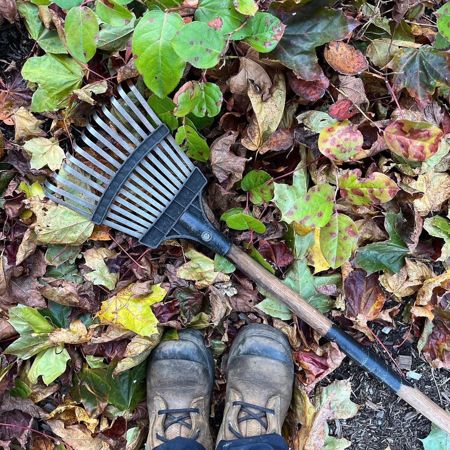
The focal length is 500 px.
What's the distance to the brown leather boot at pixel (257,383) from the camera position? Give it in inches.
37
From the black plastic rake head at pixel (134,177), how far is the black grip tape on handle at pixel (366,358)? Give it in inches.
20
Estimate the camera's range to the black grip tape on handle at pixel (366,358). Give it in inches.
35
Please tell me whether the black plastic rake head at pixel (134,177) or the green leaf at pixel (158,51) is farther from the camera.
black plastic rake head
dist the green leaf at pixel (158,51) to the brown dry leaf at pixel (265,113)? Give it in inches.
9
